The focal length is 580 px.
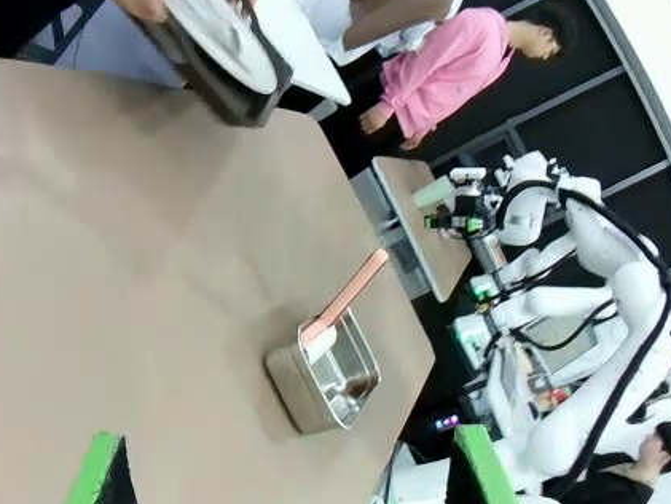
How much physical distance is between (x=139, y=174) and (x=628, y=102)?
13.487 ft

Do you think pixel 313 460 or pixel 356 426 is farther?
pixel 356 426

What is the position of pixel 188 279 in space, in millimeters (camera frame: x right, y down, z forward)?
(-148, 28, 574)

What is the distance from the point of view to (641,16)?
3.412 meters

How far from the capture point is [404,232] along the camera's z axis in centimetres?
208.0

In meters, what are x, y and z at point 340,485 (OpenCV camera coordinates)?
(0.009, 0.277, 0.651)

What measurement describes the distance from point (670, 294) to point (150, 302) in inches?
35.57

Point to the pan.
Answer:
[322,380]

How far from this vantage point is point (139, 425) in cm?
42.6

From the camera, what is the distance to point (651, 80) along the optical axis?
345.7 cm

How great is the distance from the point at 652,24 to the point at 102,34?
345.3 cm

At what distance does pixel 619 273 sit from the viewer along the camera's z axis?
39.53 inches

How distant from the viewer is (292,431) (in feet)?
2.021

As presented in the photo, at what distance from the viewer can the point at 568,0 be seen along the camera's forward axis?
3821 mm

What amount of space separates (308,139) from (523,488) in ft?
2.623

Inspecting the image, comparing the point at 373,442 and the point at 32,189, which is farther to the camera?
the point at 373,442

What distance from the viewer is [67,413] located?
36.9 centimetres

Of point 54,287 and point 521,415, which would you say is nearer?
point 54,287
